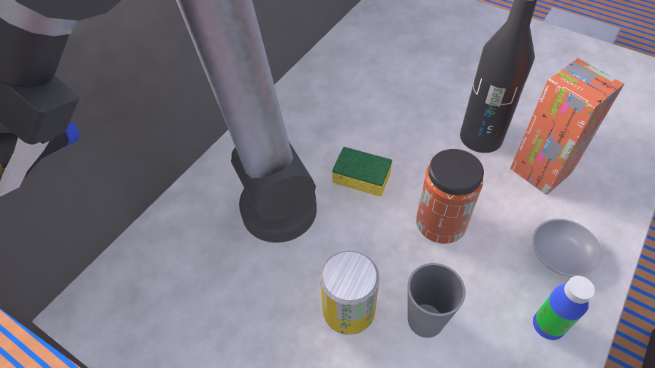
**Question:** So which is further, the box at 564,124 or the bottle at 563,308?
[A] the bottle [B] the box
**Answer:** B

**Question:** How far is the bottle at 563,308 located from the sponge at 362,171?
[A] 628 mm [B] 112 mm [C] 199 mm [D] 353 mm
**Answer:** D

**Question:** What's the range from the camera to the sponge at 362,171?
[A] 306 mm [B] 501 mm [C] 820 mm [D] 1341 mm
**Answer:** C

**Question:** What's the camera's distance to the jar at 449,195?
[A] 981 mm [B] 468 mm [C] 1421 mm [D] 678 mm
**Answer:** D

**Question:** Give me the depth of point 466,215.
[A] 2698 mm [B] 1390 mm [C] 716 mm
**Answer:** C

